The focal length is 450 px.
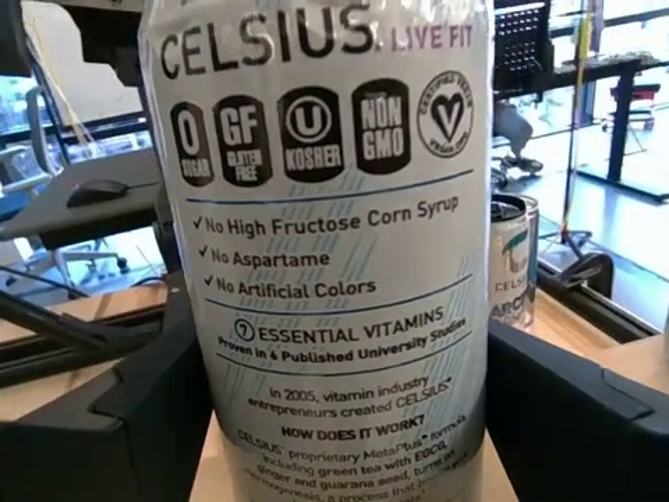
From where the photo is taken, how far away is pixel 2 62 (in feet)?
0.471

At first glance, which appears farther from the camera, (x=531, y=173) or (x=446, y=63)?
(x=531, y=173)

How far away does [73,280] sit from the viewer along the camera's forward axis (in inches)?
109.08

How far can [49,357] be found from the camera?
0.499 metres

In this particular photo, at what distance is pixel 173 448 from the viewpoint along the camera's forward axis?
7.3 centimetres

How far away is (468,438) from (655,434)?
0.032 meters

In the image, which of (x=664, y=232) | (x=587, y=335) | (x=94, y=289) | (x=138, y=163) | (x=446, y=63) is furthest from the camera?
(x=94, y=289)

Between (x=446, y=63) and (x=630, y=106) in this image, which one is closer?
(x=446, y=63)

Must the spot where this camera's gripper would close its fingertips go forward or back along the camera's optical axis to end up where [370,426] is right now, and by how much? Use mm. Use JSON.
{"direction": "back", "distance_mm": 37}

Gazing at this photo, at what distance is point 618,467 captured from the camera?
62 millimetres

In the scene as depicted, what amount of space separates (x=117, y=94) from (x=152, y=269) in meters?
1.141

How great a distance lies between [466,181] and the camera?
69 mm

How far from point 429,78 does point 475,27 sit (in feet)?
0.038

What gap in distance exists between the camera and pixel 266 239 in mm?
64

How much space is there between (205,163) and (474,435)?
67mm

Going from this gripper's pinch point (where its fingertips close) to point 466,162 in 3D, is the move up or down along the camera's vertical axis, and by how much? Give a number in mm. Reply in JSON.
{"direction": "up", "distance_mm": 32}

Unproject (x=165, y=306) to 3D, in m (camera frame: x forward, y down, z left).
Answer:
(0.577, 0.072, 0.221)

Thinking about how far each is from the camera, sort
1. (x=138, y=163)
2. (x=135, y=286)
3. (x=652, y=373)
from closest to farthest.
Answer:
(x=652, y=373) → (x=135, y=286) → (x=138, y=163)

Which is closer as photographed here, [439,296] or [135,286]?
[439,296]

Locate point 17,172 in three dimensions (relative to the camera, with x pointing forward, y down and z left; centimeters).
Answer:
(278.8, -51.0, 205.3)

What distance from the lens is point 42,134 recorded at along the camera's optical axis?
8.143 feet

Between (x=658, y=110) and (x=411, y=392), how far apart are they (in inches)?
188.71

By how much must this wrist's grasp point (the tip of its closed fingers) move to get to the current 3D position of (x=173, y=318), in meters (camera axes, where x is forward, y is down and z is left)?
(0.410, 0.061, 0.194)

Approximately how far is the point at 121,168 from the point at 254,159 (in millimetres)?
1169

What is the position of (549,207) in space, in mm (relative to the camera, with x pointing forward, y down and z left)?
(2759, -262, -1278)

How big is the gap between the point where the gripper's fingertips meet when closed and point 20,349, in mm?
573

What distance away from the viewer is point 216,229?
0.068 m
